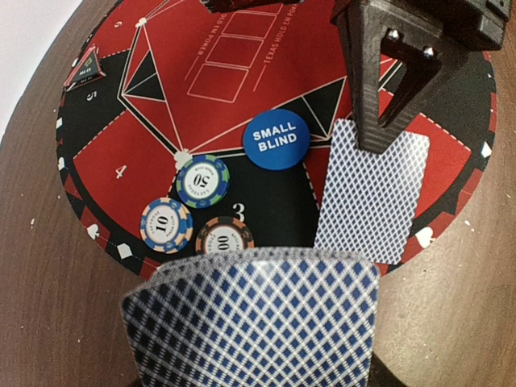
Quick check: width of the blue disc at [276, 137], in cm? 4.8
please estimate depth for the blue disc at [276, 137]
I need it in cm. 19.1
